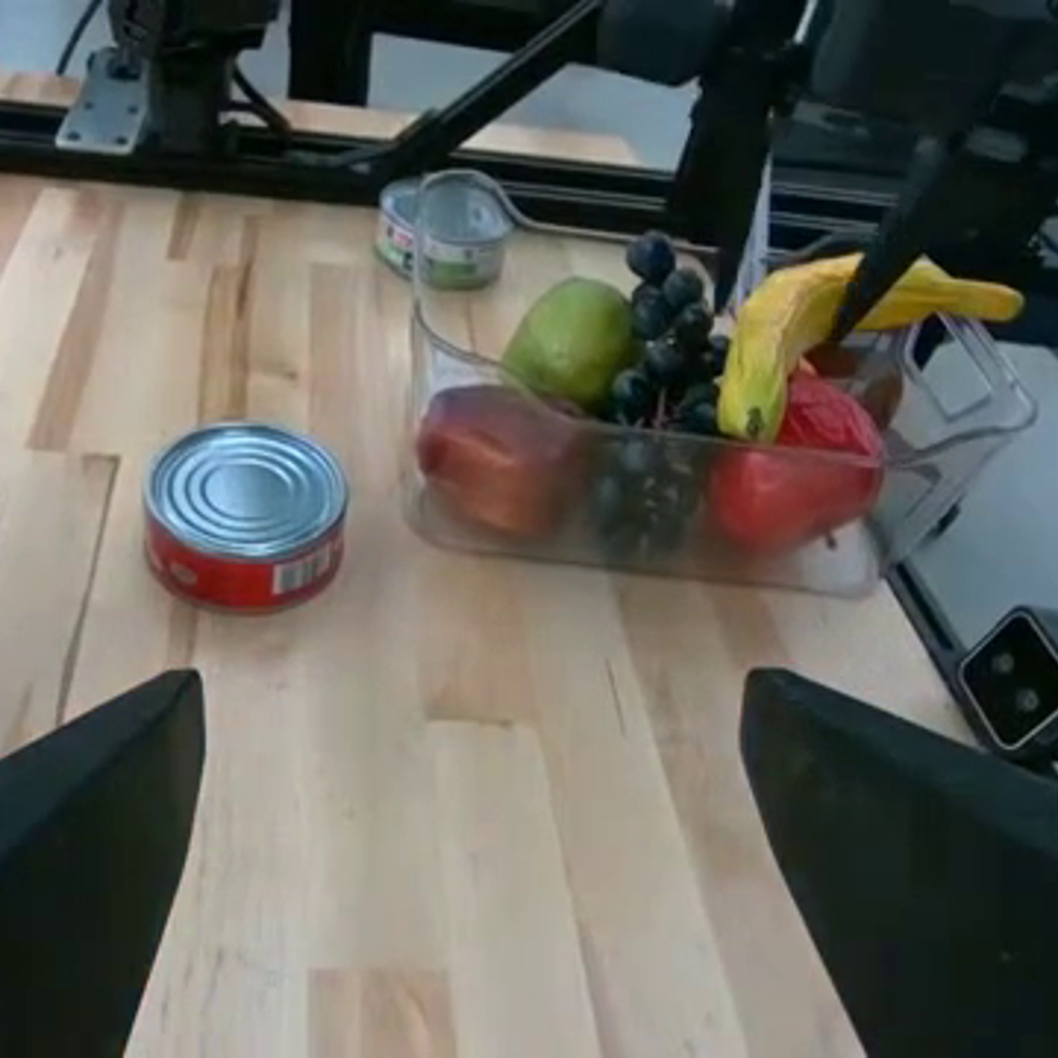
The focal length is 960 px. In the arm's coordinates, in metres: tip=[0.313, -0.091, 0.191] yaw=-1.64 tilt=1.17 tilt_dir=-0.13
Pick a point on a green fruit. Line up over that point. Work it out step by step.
Green fruit: at (568, 336)
Going straight down, the gripper lands: below the image
Offset right in the image ≈ 0.090 m
Offset up in the image ≈ 0.323 m
Image right, in the arm's axes = (cos(yaw), sin(yaw)) = (cos(-1.64), sin(-1.64)) = (-0.069, -0.998)
Image up, in the arm's axes = (-sin(yaw), cos(yaw)) = (0.998, -0.069)
Move = offset right · image right + offset up · image up = 0.090 · (-0.069, -0.998) + 0.323 · (0.998, -0.069) = (0.316, -0.112) m
Goal = tip + move = (0.313, -0.091) + (0.316, -0.112) = (0.629, -0.203) m
Distance to move = √(0.316² + (-0.112)²) = 0.335 m
Lined up before moving (within 0.02 m)? 0.335 ≥ 0.02, so no
